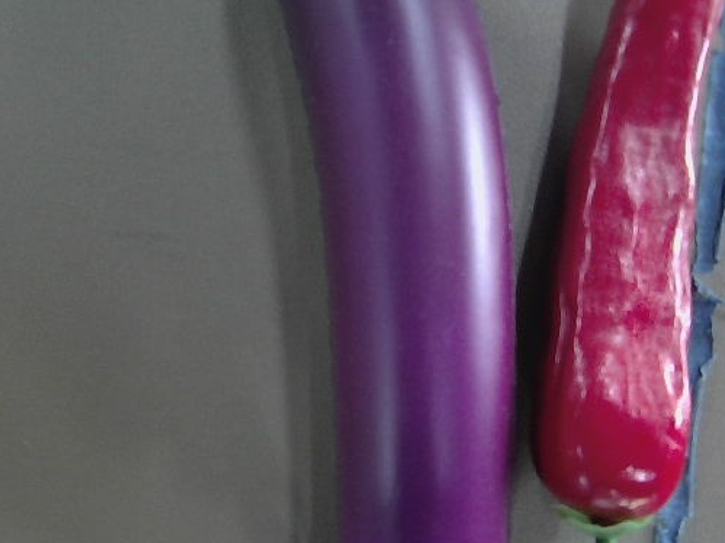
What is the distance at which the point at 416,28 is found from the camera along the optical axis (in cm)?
14.3

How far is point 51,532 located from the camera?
173 mm

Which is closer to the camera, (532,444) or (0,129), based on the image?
(532,444)

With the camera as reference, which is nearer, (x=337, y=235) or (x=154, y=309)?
(x=337, y=235)

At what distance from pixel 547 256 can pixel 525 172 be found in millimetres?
22

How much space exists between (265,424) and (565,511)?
76 millimetres

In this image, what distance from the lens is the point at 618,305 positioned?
0.146 m

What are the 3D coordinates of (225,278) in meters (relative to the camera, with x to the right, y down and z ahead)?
(-0.035, 0.002, 0.176)

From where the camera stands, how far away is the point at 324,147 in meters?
0.150

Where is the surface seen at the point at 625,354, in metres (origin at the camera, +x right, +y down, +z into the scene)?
(0.056, 0.018, 0.143)

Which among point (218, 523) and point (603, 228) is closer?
point (603, 228)

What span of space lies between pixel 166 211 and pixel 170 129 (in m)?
0.021

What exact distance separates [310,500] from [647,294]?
0.096m

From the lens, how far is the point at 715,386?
0.557 feet

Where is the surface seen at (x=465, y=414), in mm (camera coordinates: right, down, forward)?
(21, 29, 138)

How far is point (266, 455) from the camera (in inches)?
6.78

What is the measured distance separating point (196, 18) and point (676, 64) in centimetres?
11.9

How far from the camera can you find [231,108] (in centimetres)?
17.8

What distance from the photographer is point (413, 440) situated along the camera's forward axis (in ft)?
0.451

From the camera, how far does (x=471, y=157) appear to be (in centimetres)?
14.3
